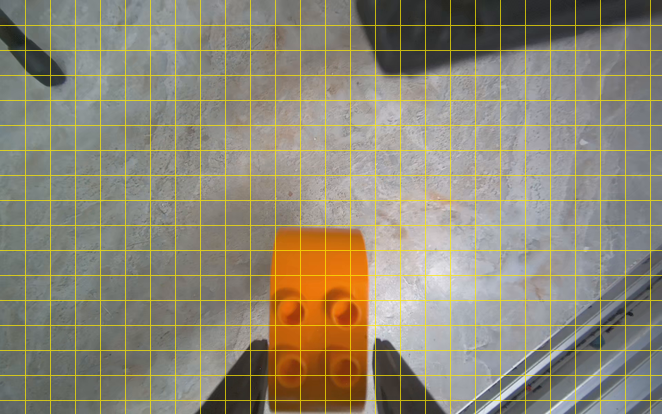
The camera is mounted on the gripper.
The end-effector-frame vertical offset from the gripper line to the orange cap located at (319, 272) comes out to 1.6 in up.
